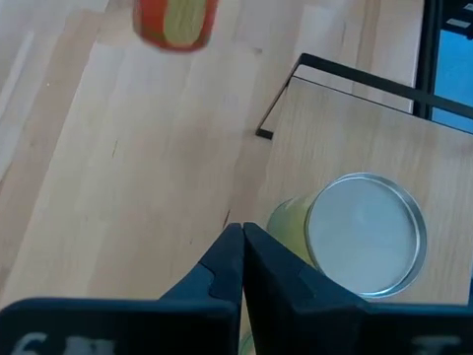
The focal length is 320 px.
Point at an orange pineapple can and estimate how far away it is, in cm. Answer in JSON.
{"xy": [172, 23], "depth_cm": 24.0}
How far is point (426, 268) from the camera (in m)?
0.27
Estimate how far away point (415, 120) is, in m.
0.30
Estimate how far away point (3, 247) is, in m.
0.39
